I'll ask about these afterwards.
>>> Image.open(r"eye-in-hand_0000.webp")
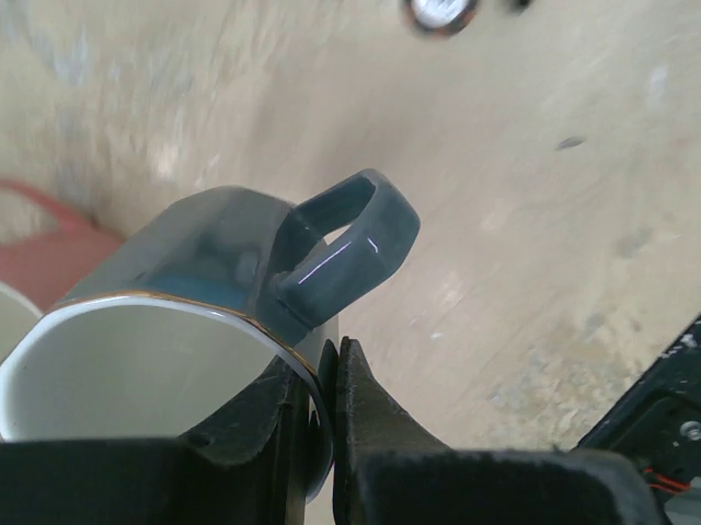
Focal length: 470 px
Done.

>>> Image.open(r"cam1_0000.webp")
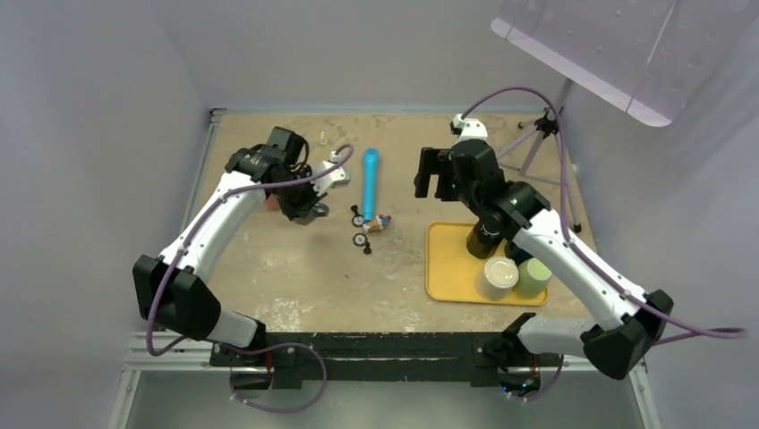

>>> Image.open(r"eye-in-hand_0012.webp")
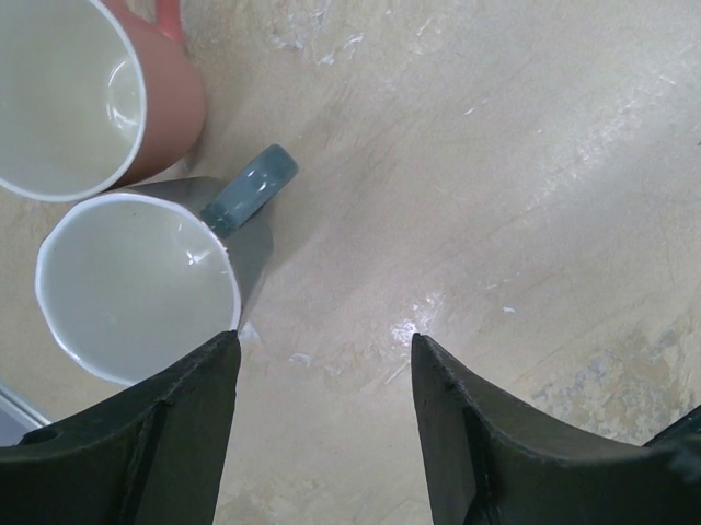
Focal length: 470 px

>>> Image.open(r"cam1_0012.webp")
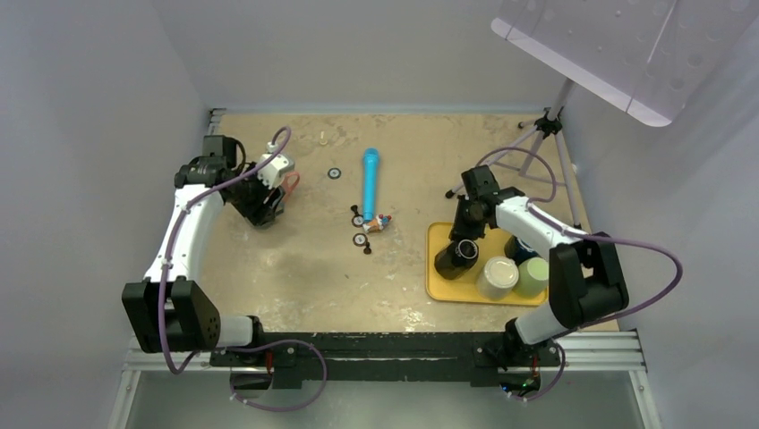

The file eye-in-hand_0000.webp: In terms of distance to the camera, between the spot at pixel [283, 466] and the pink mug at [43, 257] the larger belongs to the pink mug at [43, 257].
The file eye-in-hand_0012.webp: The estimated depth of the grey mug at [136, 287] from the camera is 0.191 m.
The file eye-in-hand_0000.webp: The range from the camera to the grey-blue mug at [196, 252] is 0.114 m.
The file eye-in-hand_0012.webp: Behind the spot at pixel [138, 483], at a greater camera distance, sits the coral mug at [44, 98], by 0.125 m.
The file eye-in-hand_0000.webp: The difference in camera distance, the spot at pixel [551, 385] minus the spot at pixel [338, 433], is 0.261 m.
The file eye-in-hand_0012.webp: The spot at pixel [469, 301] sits 0.297 m from the camera.
